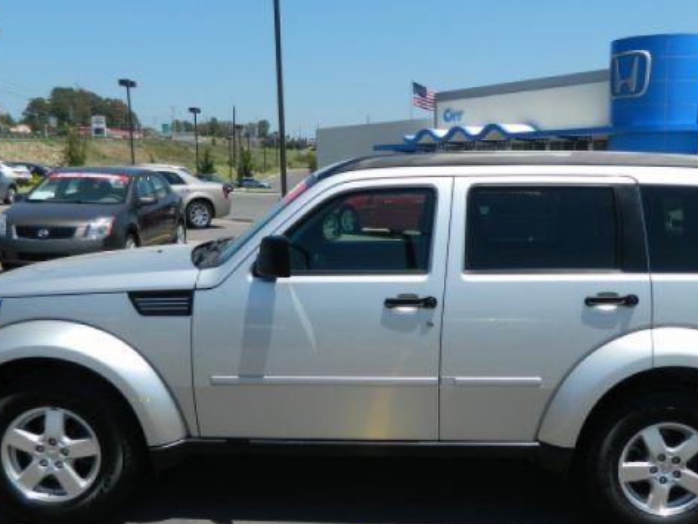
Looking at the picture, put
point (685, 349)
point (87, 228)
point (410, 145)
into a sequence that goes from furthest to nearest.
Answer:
point (410, 145) > point (87, 228) > point (685, 349)

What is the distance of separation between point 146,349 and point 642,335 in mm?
2388

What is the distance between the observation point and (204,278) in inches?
176

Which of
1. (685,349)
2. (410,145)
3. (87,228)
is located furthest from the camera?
(410,145)

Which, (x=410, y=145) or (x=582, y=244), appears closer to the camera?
(x=582, y=244)

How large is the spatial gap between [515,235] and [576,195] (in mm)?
359

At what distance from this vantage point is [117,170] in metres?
15.1

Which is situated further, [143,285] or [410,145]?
[410,145]

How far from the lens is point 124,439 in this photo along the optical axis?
4.46 meters

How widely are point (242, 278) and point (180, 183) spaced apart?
21.4 metres

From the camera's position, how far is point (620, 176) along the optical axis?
14.4 feet

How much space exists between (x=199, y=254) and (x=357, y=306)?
122 cm

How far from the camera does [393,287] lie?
169 inches

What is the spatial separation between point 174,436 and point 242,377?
0.45 m

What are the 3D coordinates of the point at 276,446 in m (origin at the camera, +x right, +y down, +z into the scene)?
(-0.36, 0.91, 4.46)

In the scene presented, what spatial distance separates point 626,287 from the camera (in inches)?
166

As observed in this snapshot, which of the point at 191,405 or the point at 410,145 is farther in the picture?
the point at 410,145

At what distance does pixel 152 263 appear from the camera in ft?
16.2

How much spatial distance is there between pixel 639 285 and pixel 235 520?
7.73ft

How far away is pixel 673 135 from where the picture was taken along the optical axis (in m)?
39.2

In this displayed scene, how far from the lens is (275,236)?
4.39 meters

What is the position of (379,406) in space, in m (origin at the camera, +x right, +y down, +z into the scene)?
(0.15, 0.70, 4.33)

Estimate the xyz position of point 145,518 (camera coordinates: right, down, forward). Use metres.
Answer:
(-1.05, 1.33, 4.68)
